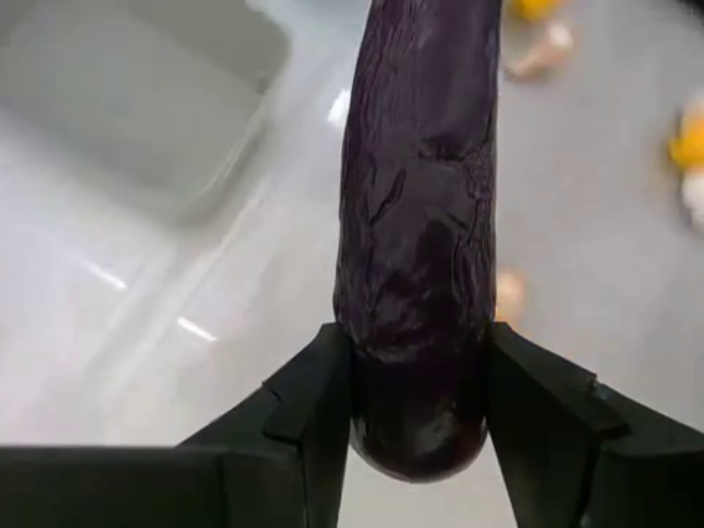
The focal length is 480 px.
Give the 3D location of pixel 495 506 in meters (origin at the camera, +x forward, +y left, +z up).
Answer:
(0.370, -0.114, -0.193)

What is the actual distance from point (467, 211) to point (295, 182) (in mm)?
296

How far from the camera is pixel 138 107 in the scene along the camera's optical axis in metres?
0.356

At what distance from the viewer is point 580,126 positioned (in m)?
0.457

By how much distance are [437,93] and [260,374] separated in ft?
0.951

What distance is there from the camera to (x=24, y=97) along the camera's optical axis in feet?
1.107

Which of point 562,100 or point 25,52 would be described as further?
point 562,100

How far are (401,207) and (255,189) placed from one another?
292 millimetres

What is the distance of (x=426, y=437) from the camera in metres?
0.093

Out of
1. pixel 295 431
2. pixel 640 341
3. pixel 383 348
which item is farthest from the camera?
pixel 640 341

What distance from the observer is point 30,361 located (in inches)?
12.34

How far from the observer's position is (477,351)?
0.094m

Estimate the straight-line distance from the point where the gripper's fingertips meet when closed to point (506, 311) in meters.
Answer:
0.276

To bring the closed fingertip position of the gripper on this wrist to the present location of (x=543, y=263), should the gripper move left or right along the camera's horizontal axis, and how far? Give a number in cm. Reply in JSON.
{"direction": "right", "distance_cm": 15.8}

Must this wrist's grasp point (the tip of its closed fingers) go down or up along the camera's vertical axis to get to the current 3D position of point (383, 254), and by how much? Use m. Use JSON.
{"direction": "up", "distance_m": 0.022}

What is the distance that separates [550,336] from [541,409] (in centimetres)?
37.1

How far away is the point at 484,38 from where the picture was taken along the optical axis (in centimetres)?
9.6

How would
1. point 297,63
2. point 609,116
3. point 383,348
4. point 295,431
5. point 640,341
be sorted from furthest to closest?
point 609,116 > point 640,341 > point 297,63 > point 383,348 > point 295,431

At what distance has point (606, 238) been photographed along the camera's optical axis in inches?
17.34

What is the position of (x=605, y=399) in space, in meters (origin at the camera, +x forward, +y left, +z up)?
(0.067, -0.037, -0.020)

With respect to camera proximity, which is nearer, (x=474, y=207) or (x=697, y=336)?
(x=474, y=207)

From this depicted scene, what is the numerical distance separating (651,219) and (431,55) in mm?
460

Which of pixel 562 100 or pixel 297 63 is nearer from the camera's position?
pixel 297 63

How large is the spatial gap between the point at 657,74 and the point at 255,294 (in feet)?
1.570

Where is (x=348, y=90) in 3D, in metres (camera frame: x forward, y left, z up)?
(0.403, 0.003, 0.147)

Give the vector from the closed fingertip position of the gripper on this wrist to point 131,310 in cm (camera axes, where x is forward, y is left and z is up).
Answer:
(22.4, 16.7, -1.2)

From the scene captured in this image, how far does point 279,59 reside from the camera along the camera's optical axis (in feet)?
1.080
